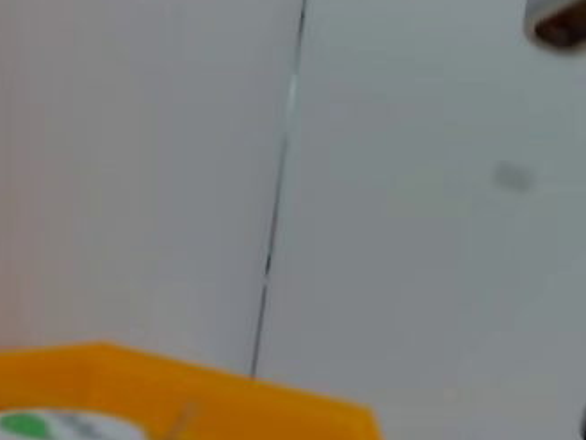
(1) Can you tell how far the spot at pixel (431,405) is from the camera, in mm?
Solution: The spot at pixel (431,405) lies at roughly 877 millimeters from the camera.
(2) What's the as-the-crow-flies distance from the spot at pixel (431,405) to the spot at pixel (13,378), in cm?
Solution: A string stretched from the spot at pixel (431,405) to the spot at pixel (13,378) would measure 40.4 centimeters.
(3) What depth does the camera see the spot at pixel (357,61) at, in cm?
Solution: The spot at pixel (357,61) sits 90.3 centimeters from the camera.
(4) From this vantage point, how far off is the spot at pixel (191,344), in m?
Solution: The camera is separated from the spot at pixel (191,344) by 0.826 meters.
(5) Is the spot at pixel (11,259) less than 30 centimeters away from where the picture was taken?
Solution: no
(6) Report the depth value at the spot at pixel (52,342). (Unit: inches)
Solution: The spot at pixel (52,342) sits 26.2 inches from the camera.
